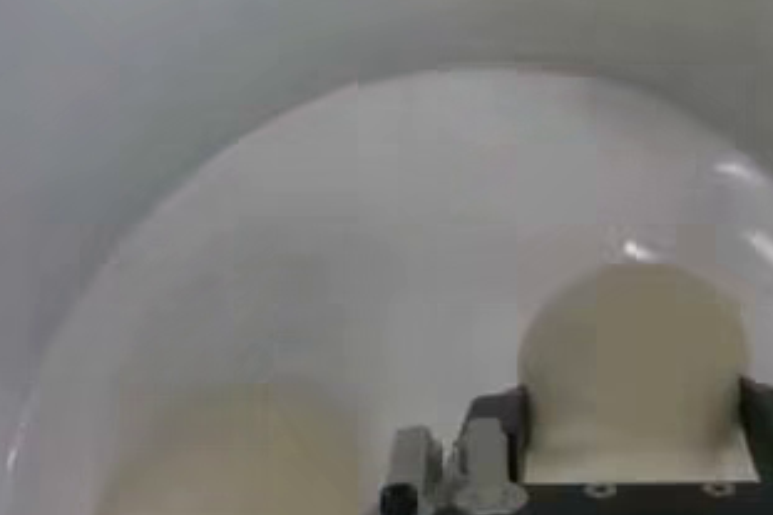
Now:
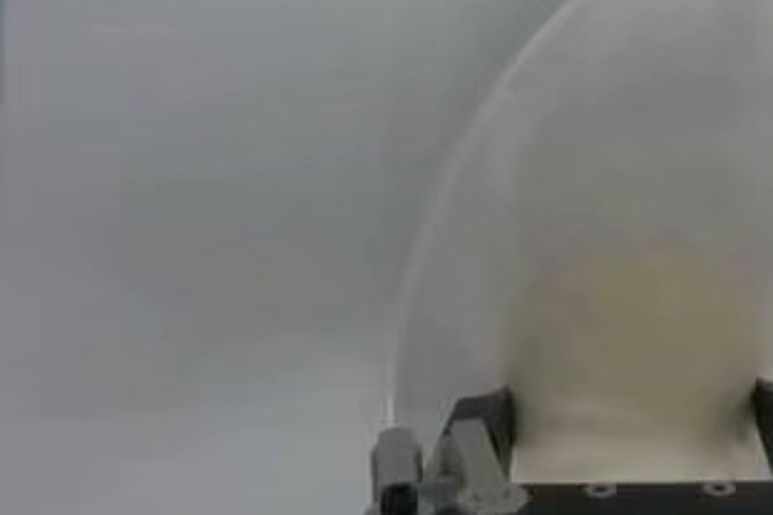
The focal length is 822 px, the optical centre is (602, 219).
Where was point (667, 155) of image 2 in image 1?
[278, 312]
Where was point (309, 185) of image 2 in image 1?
out of view
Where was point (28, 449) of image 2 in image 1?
out of view
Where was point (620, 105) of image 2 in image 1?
[229, 274]
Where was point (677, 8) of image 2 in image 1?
[276, 193]
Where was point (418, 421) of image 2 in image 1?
out of view
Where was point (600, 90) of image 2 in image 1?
[208, 263]
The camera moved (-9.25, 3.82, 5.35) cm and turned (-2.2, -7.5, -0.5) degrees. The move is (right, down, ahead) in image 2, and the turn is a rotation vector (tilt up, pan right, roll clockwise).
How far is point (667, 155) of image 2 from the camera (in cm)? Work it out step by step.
In image 1: (278, 312)
Lens distortion: small
With the camera's turn undone = (278, 312) rotated by (2.2, 7.5, 0.5) degrees = (397, 275)
Parallax in x = 397 - 667 = -270 px
Pixels from centre = 397 - 602 = -205 px
Depth = (focal length × move right - pixels from centre × move ahead) / parallax = (822 × (-9.25) - (-205) × 5.35) / (-270) = (-7603.5 - (-1096.75)) / (-270) = -6506.75 / (-270) = 24.1 cm
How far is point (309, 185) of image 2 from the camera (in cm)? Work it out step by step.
In image 1: out of view, so can't triangulate
Estimated depth ≈ 23.5 cm
